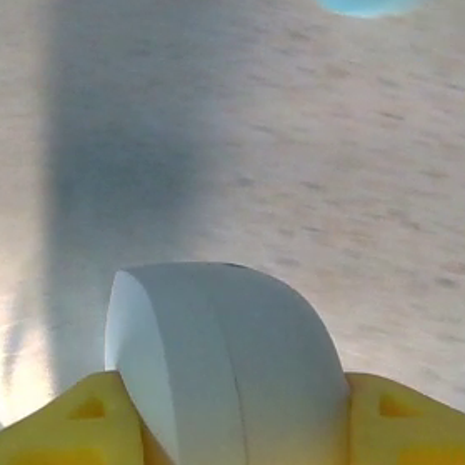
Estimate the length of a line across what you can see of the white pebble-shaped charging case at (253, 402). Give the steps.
True span ≈ 2.6 cm
Edge pixels: (145, 430), (346, 380)
Span in pixels = √((346 - 145)² + (430 - 380)²) = 207 px
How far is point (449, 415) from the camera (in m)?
0.077
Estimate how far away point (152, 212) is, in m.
0.335
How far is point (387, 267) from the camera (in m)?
0.221
